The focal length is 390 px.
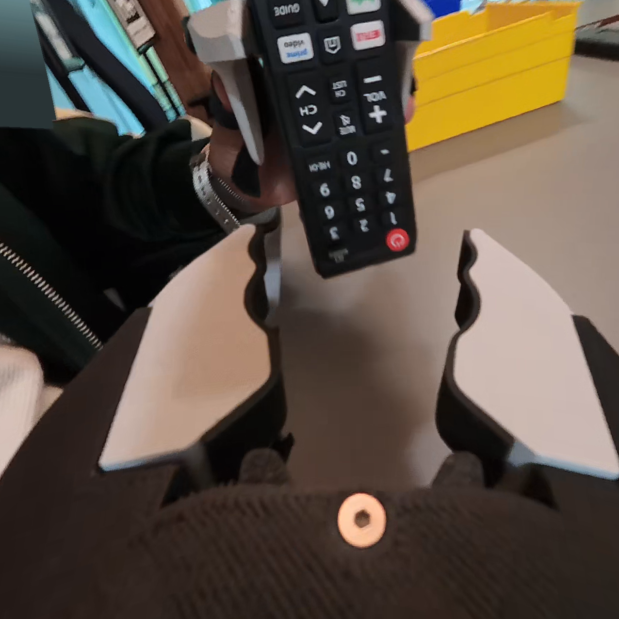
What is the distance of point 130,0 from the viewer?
134.3 cm

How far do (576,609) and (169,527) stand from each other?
49 millimetres

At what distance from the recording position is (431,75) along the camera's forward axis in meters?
0.368

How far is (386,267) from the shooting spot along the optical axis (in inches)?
11.59

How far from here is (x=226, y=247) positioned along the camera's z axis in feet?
0.379

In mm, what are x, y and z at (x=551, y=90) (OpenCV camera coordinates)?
(284, -255, 389)

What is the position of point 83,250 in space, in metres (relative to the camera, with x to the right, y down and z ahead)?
(-0.174, -0.051, 0.333)

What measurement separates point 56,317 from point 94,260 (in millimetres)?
113

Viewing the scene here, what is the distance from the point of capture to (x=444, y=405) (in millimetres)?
77

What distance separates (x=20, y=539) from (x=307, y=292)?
251 millimetres

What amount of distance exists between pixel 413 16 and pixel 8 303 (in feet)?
0.796

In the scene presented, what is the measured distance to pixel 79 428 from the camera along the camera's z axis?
0.245 feet

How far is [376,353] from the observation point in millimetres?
242

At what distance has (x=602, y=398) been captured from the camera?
68mm

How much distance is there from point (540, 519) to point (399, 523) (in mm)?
18

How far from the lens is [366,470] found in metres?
0.195

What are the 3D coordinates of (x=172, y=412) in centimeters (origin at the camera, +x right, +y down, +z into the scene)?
(-2.3, 1.7, 7.5)
